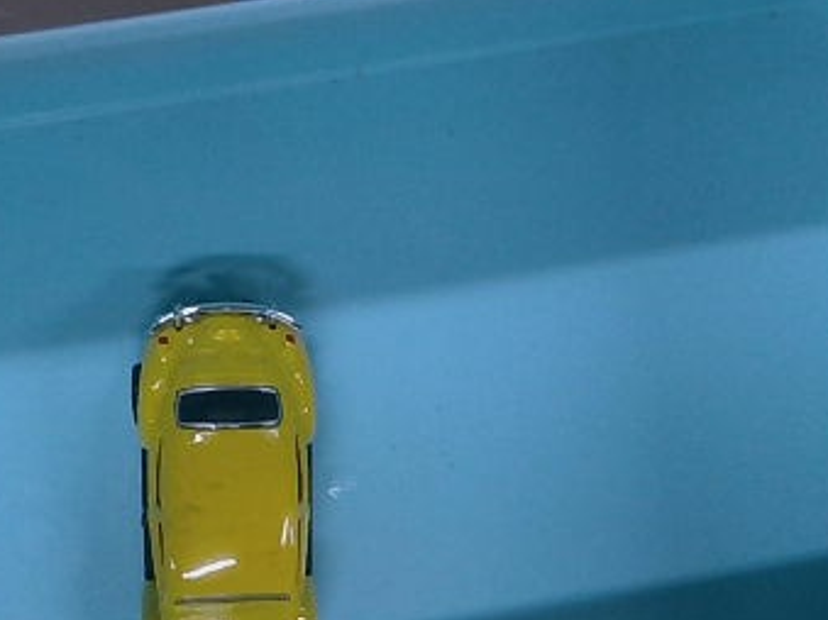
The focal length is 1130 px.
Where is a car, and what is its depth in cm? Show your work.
Position in the image: (221, 382)
Endpoints: (144, 504), (312, 502)
Apparent size = sqrt((312 - 144)^2 + (504 - 502)^2) = 168 px
Real size: about 4.3 cm
Depth = focal length * real size / apparent size = 1130 * 4.3 / 168 = 28.9 cm
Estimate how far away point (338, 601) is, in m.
0.324
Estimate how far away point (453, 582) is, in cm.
32.5
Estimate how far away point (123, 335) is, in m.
0.305
